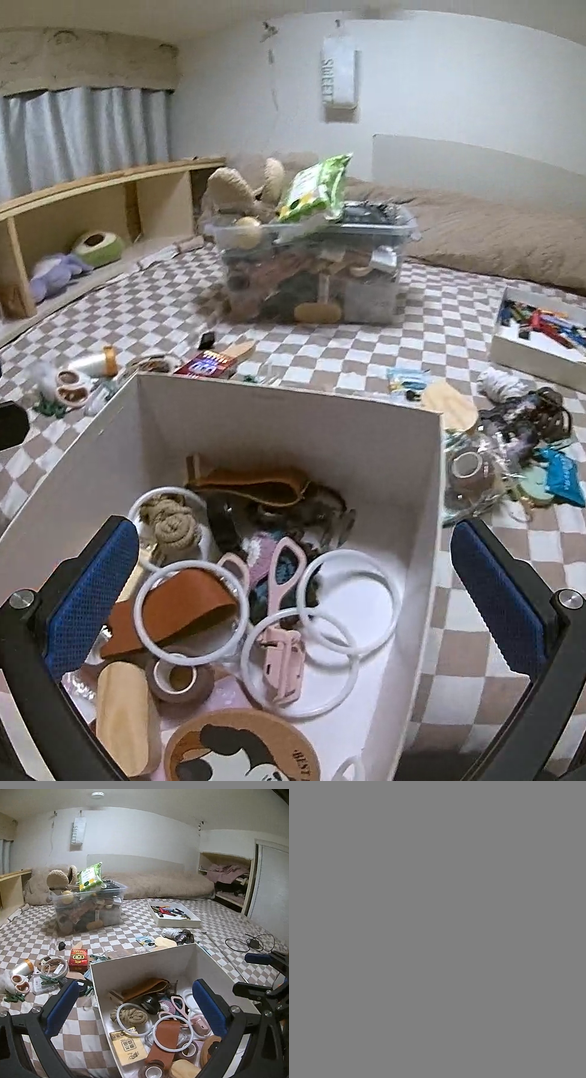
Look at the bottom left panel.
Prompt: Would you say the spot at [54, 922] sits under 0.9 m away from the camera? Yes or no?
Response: Yes

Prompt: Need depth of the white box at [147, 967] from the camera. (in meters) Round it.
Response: Its depth is about 0.30 m.

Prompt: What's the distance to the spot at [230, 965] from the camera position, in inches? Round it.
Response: About 18 in.

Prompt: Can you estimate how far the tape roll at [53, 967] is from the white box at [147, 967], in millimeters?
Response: I'd say 288 mm.

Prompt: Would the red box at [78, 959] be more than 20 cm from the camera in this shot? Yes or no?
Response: Yes

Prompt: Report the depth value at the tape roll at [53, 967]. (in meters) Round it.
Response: I'd estimate 0.34 m.

